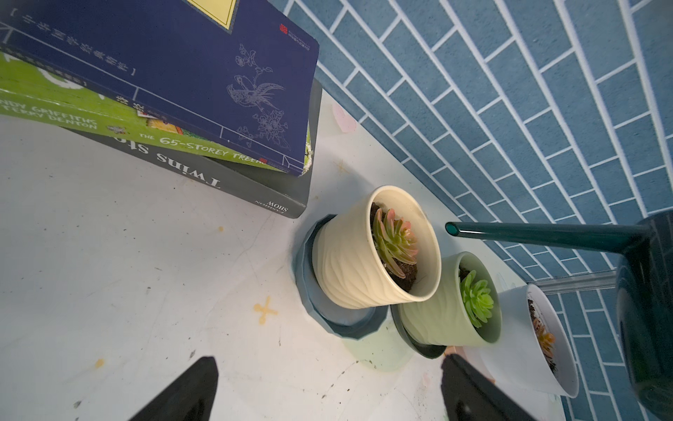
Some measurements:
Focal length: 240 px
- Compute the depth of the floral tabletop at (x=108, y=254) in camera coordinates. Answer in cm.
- Roughly 16.8 cm from the viewpoint.
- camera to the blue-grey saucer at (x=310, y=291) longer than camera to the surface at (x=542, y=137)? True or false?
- false
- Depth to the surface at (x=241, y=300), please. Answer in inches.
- It's roughly 8.3 in from the lens.
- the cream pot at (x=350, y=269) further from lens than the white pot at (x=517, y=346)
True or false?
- false
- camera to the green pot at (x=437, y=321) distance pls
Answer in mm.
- It's about 271 mm away.
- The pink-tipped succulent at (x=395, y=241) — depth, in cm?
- Approximately 21.7 cm.
